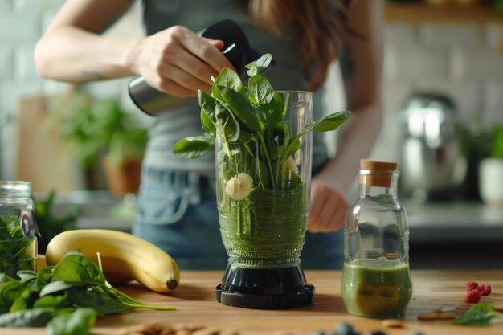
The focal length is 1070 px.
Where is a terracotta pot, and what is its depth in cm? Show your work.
Position in the image: (123, 176)
Endpoints: (104, 172), (139, 180)
Size in pixels = √((139 − 104)² + (180 − 172)²) = 36 px
Actual size ≈ 8.9 cm
Distance from the camera = focal length × actual size ÷ size in pixels = 1070 × 8.9 ÷ 36 = 264.5 cm
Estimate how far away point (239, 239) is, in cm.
121.7
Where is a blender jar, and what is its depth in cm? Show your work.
Position in the image: (265, 214)
Endpoints: (257, 307), (276, 91)
Size in pixels = √((276 − 257)² + (307 − 91)²) = 217 px
Actual size ≈ 24.5 cm
Distance from the camera = focal length × actual size ÷ size in pixels = 1070 × 24.5 ÷ 217 = 120.8 cm
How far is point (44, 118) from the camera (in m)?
2.785
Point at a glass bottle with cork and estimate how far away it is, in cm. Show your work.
Position in the image: (376, 246)
Endpoints: (376, 316), (378, 161)
Size in pixels = √((378 − 376)² + (316 − 161)²) = 155 px
Actual size ≈ 17.1 cm
Distance from the camera = focal length × actual size ÷ size in pixels = 1070 × 17.1 ÷ 155 = 118.0 cm
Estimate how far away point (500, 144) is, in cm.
267.0
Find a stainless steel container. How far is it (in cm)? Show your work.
Position in the image: (431, 149)
Endpoints: (428, 92), (434, 200)
Size in pixels = √((434 − 428)² + (200 − 92)²) = 108 px
Actual size ≈ 26.6 cm
Distance from the camera = focal length × actual size ÷ size in pixels = 1070 × 26.6 ÷ 108 = 263.5 cm
